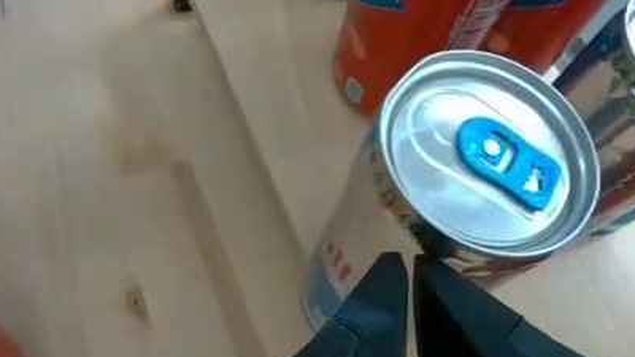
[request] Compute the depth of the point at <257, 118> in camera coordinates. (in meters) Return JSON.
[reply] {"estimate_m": 0.262}
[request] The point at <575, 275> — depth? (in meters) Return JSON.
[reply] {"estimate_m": 0.247}
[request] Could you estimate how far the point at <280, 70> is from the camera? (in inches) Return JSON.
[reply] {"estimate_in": 10.9}
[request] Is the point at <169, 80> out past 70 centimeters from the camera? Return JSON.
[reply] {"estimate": false}
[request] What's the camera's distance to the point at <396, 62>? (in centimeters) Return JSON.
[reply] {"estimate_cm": 22.6}
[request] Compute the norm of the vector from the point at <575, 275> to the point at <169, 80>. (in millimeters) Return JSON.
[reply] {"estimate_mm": 252}
